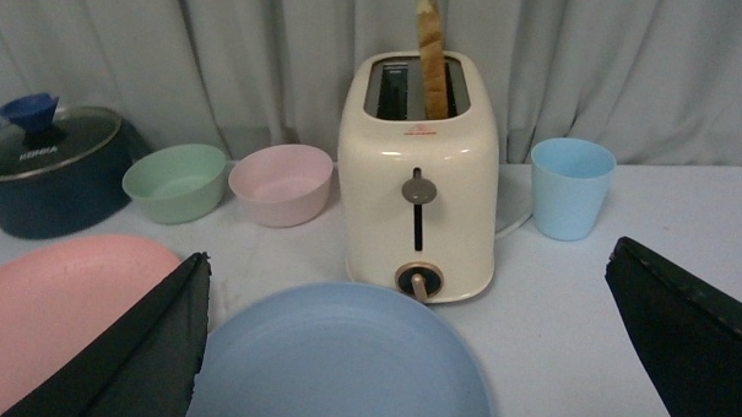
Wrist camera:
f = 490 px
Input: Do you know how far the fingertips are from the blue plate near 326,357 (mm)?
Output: 319 millimetres.
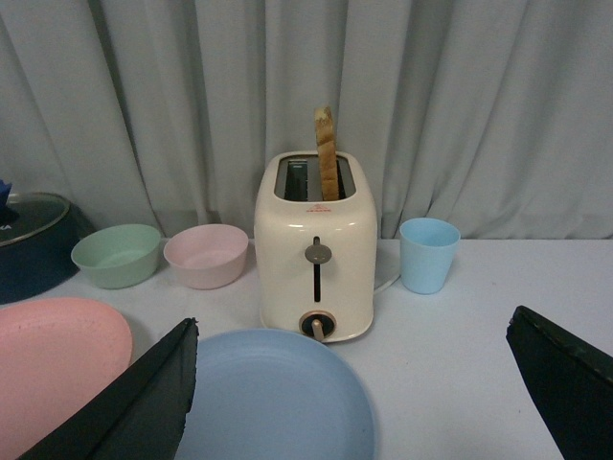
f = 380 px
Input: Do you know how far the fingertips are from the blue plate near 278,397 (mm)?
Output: 304 millimetres.
